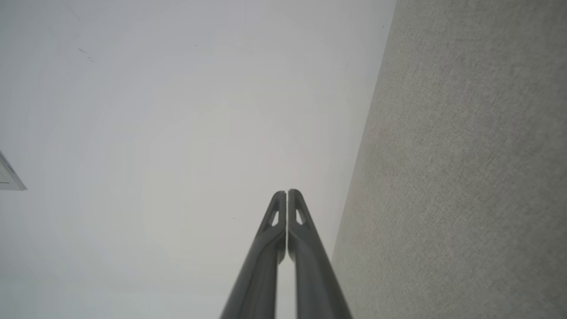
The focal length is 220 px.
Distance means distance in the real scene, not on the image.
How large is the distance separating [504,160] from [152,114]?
62.3 cm

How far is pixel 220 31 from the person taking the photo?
1.587 ft

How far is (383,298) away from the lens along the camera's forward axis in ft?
0.902

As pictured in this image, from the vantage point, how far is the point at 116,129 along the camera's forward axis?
1.794ft

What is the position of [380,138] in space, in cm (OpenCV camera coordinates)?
(13.8, -2.8, 30.6)

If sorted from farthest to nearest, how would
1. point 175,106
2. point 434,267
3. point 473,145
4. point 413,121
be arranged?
point 175,106, point 413,121, point 434,267, point 473,145

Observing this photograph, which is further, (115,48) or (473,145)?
(115,48)

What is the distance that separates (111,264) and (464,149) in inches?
39.85

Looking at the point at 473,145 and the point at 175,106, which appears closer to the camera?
the point at 473,145

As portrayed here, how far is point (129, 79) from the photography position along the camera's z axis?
50.6 centimetres

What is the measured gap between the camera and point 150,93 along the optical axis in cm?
51.7

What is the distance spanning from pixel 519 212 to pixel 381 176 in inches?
6.91

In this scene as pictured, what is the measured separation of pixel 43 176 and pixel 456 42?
2.978ft

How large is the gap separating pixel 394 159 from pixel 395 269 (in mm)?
128

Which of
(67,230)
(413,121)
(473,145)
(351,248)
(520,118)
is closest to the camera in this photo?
(520,118)

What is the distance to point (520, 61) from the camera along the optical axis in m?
0.123

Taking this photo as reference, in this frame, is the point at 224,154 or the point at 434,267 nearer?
the point at 434,267

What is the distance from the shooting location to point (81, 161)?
57.7cm

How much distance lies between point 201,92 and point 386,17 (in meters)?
0.454

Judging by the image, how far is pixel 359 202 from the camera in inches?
14.97

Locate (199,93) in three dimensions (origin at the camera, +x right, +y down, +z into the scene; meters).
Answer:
(-0.206, -0.163, 0.538)

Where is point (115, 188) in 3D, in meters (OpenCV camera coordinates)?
(-0.478, 0.084, 0.615)

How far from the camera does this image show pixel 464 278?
159mm
